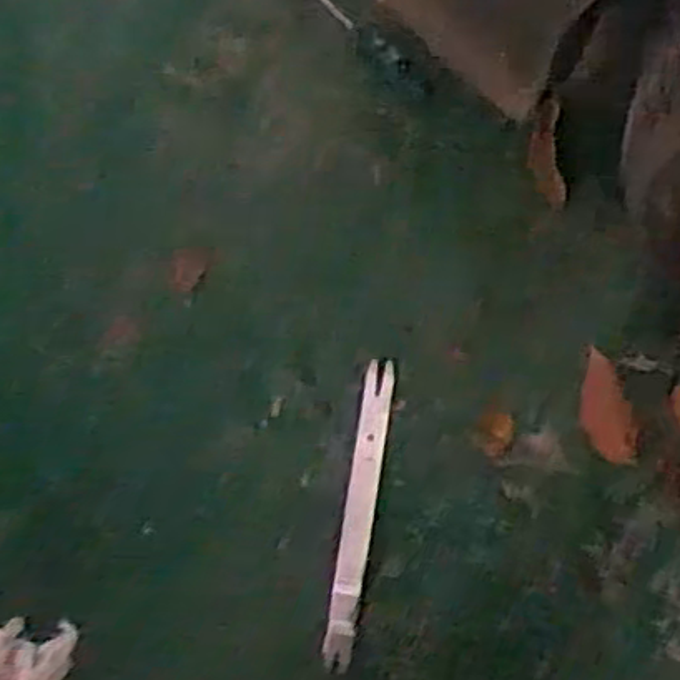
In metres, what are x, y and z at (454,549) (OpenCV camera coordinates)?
(0.087, 0.159, 0.744)

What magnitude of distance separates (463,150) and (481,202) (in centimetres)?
4.5

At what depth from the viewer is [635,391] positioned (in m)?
0.742

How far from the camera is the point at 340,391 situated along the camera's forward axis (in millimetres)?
763

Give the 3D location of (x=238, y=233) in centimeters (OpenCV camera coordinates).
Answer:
(-8.3, -8.7, 80.4)

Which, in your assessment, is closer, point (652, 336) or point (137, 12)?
point (652, 336)

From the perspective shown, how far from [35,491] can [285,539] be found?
0.191 m

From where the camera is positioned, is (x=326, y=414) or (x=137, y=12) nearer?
(x=326, y=414)

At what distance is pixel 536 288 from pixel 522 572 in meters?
0.218

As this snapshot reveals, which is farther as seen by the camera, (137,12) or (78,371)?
(137,12)

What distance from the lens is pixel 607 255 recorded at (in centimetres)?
75.0

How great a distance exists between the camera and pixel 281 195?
80.2 cm

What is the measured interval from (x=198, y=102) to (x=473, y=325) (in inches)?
11.87

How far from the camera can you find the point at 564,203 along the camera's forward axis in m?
0.765

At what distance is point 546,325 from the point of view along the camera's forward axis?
0.755 meters

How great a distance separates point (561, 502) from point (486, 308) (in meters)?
0.160

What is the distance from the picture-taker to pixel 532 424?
0.748 m

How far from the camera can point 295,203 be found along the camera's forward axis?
0.800 meters

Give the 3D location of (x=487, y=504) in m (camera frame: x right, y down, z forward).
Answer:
(0.113, 0.125, 0.746)

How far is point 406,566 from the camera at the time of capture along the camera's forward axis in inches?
29.27

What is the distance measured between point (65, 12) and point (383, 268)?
32.9 cm
